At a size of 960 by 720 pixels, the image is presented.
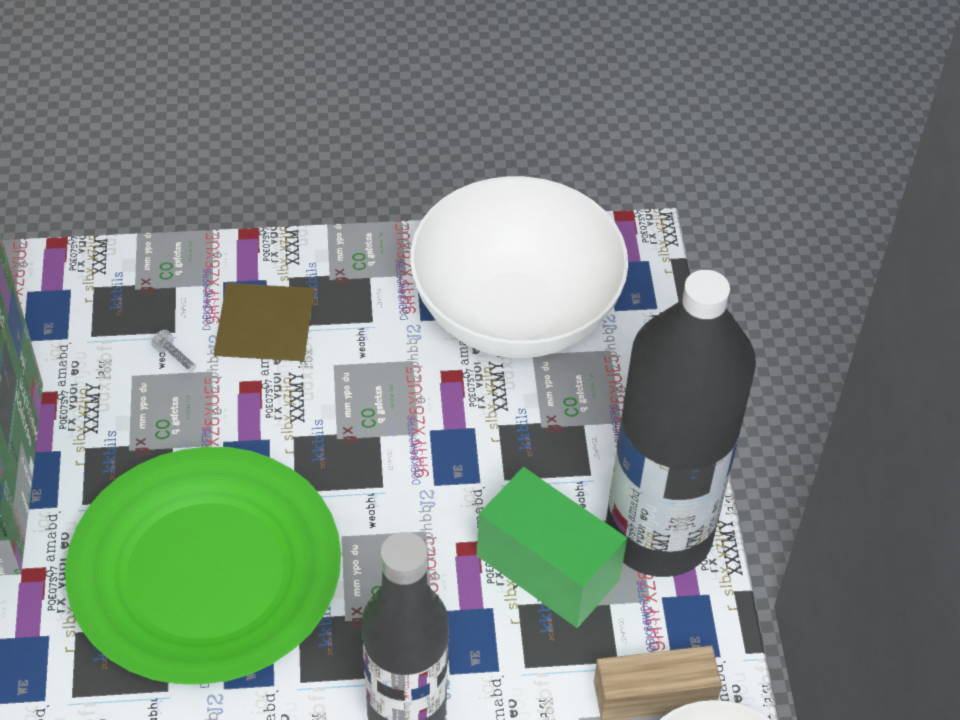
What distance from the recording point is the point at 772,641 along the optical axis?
231.5 centimetres

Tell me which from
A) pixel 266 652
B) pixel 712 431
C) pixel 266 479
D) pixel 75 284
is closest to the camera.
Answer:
pixel 712 431

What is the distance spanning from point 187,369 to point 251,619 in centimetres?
24.6

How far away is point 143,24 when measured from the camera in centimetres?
295.8

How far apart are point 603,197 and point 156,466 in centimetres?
139.5

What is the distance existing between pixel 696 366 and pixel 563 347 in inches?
11.29

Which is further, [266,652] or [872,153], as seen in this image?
[872,153]

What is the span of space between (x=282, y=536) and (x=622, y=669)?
0.29m

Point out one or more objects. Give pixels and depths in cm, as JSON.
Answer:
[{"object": "block", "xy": [655, 682], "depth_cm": 135.1}, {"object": "bottle", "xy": [405, 637], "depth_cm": 123.6}]

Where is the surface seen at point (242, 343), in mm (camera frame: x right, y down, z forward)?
(-204, -14, 1572)

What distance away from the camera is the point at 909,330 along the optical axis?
1716 millimetres

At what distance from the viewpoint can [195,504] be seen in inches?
58.04

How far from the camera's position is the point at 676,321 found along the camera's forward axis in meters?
1.25

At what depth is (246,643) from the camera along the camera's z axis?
1.39 m

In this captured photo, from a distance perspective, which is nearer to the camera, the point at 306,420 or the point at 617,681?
the point at 617,681

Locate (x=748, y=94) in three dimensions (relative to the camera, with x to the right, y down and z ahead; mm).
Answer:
(426, -421, 2897)

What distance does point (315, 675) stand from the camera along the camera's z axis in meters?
1.39

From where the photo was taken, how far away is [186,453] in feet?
4.88
